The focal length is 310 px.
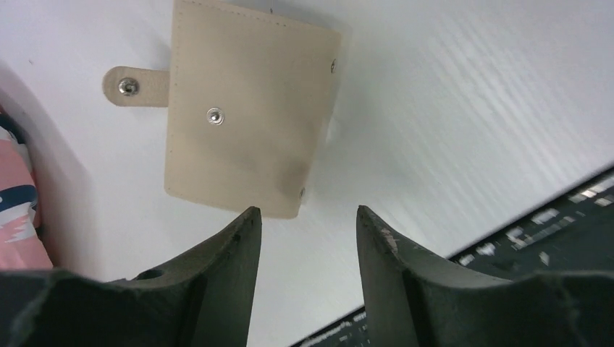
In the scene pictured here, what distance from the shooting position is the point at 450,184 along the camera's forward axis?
172 mm

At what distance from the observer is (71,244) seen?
0.884ft

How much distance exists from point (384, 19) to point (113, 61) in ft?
0.570

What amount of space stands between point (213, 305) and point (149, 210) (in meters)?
0.188

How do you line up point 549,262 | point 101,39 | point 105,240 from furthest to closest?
1. point 105,240
2. point 101,39
3. point 549,262

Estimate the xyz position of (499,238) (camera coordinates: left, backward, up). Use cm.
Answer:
(-10.5, -17.3, -3.6)

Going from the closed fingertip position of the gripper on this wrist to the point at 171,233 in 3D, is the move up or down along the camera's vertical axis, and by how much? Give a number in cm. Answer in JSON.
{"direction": "down", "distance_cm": 2.6}

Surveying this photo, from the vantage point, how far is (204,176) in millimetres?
173

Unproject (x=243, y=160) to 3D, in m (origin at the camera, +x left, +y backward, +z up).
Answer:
(0.037, -0.167, 0.008)

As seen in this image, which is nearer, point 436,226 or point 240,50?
point 240,50

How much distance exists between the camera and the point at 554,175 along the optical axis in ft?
0.516

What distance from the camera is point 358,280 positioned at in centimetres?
20.6

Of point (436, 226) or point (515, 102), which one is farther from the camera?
point (436, 226)

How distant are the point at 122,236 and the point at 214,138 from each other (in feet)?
0.493

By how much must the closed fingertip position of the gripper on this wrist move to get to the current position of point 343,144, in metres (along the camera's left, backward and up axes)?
(-0.020, -0.032, 0.036)

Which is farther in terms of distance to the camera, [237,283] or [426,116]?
[426,116]

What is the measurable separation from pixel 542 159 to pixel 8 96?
361 mm

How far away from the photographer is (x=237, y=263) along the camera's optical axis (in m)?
0.096

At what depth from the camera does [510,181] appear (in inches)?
6.44

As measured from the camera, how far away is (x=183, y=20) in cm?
14.3

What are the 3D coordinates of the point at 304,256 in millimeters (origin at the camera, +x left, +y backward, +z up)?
(5, -211, -55)

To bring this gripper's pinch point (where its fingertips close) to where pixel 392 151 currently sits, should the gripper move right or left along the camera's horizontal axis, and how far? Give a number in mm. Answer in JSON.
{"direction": "right", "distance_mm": 47}

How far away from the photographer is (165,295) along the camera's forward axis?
0.051 m

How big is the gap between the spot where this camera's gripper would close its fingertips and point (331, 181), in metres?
0.045

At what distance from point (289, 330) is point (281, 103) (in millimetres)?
172

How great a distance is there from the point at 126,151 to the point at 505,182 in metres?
0.244

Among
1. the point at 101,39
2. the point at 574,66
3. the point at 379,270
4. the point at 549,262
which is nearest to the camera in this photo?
the point at 379,270
